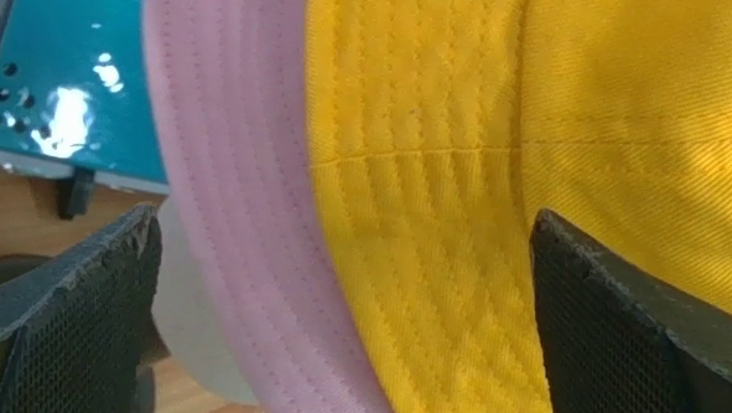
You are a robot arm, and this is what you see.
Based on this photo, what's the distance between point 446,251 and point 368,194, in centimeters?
From point 446,251 to point 368,194 it is 1.9 centimeters.
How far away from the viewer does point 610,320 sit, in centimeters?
Measured from the camera, point 610,320 is 10.6 centimeters away.
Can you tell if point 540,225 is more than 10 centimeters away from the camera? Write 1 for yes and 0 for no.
1
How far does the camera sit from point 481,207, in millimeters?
Looking through the camera, point 481,207 is about 158 millimeters away.
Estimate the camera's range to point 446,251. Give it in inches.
The camera sees point 446,251 at a depth of 6.3 inches.
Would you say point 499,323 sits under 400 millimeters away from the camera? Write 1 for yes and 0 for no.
1
